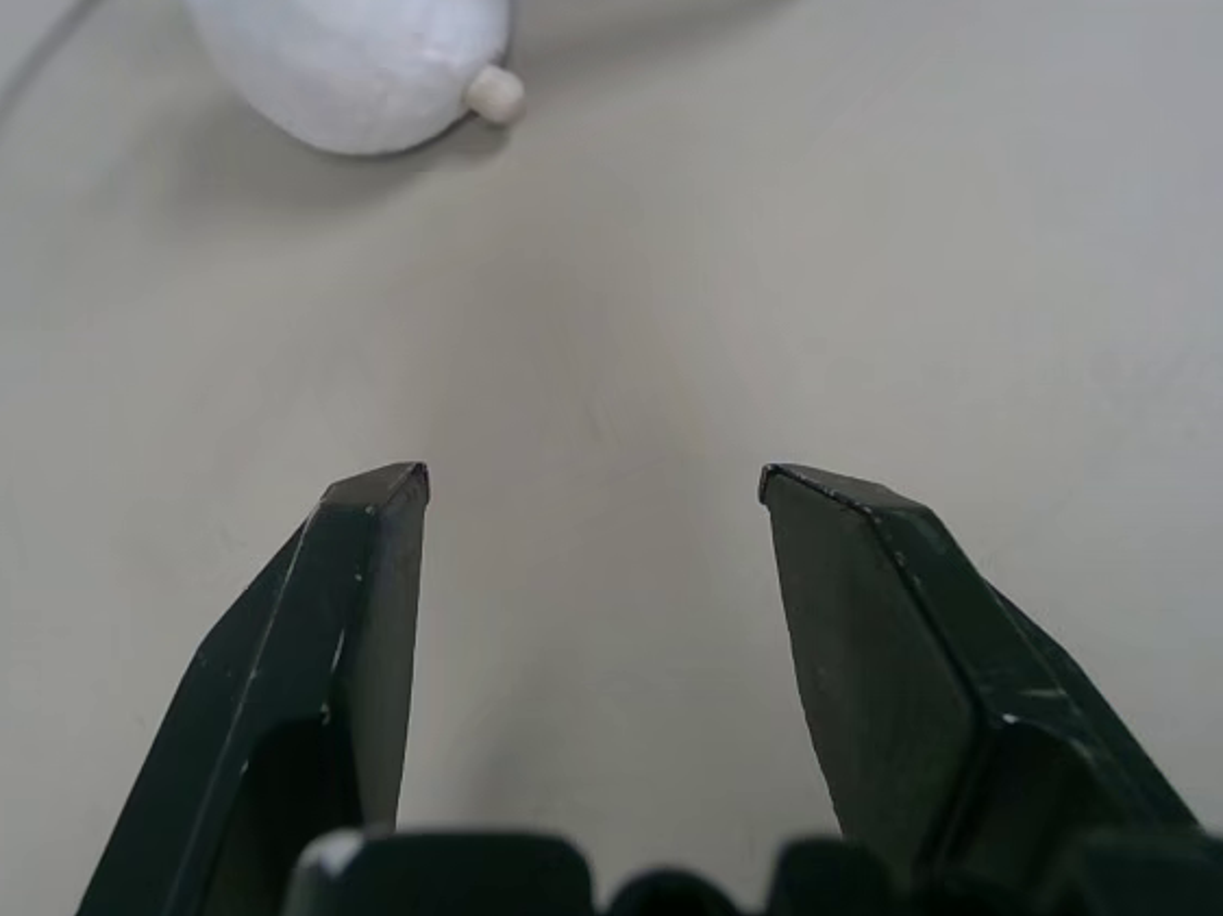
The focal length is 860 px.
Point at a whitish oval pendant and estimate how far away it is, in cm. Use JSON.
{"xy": [353, 3], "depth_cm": 19.8}
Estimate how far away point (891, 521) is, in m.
0.076
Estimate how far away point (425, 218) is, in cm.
22.1
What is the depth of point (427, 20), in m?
0.204
